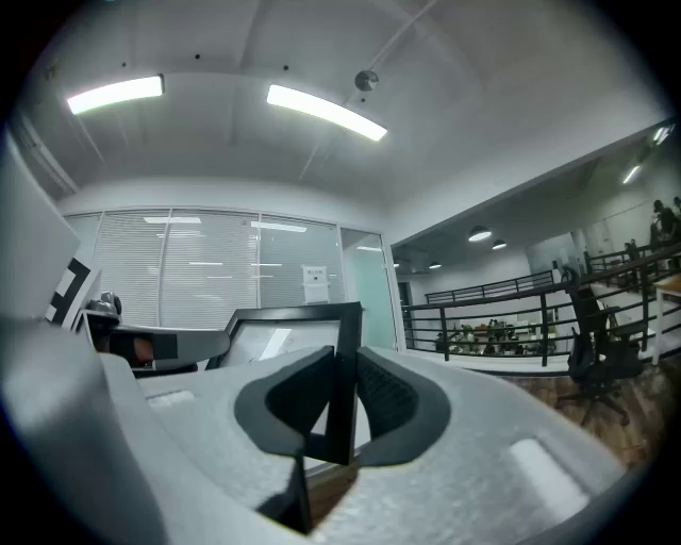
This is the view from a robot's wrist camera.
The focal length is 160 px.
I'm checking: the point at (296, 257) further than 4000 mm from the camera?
No.
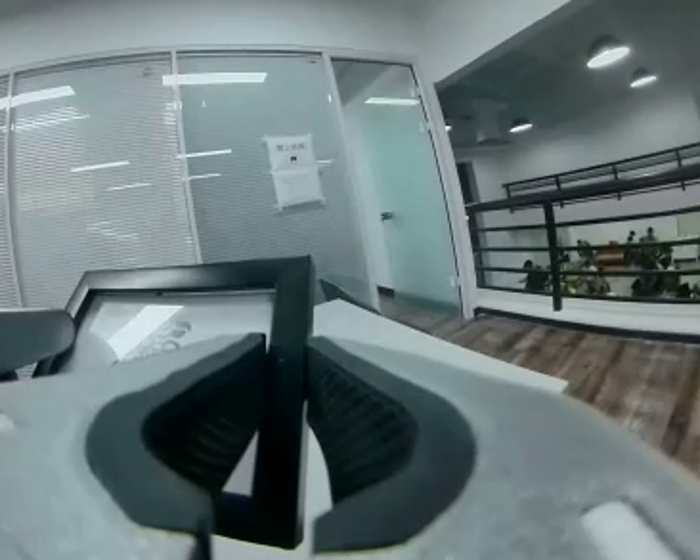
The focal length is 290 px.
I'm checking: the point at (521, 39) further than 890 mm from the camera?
Yes.
